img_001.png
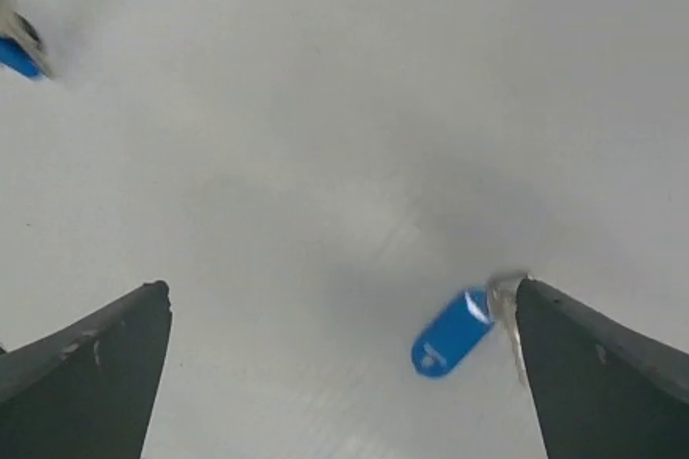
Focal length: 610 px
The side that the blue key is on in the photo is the right.
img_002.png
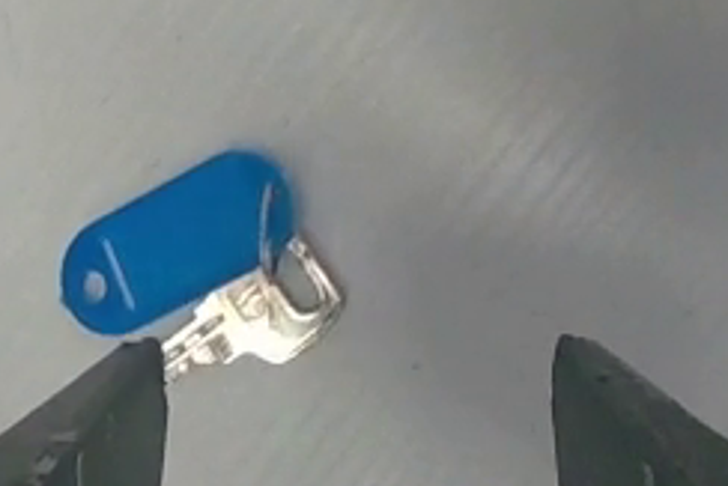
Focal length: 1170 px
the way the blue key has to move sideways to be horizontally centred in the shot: right.
